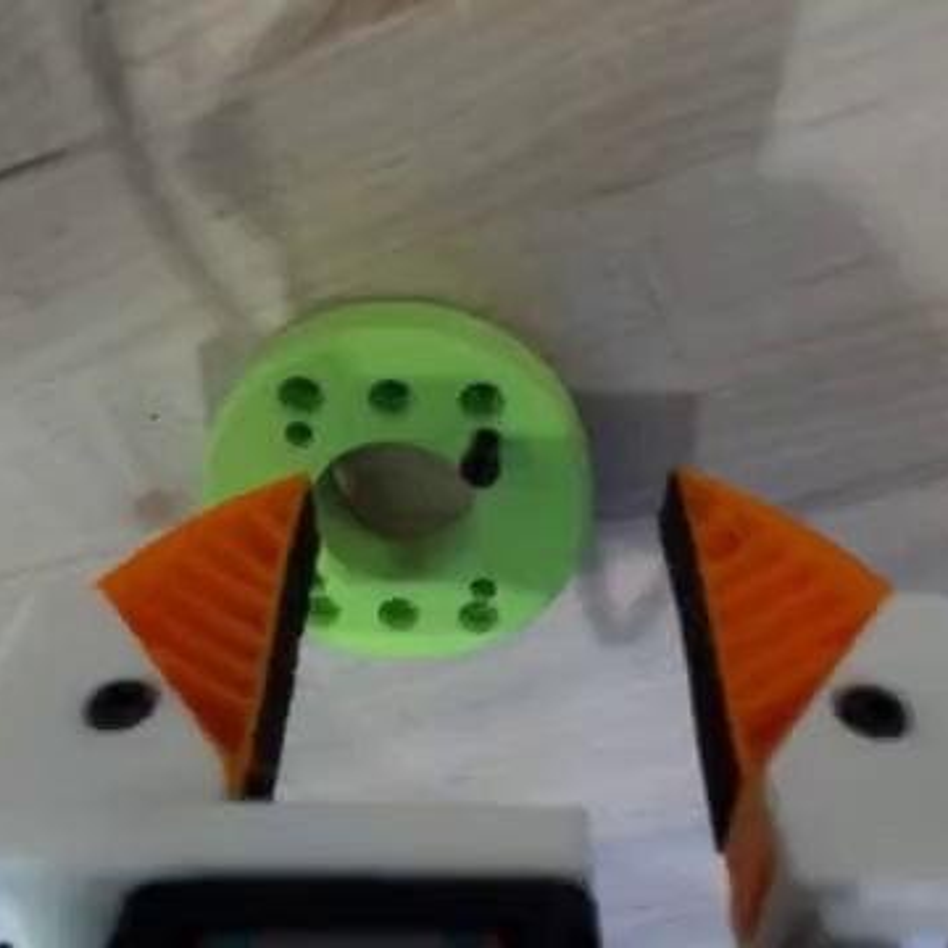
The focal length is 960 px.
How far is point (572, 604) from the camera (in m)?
0.252
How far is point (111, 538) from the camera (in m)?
0.248
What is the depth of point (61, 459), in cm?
23.6
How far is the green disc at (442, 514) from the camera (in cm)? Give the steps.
True span: about 8.7 cm
Endpoints: (292, 327), (528, 621)
Apparent span = sqrt((528 - 292)^2 + (621 - 327)^2) = 377 px
Distance = focal length * true span / apparent span = 960 * 8.7 / 377 = 22.2 cm
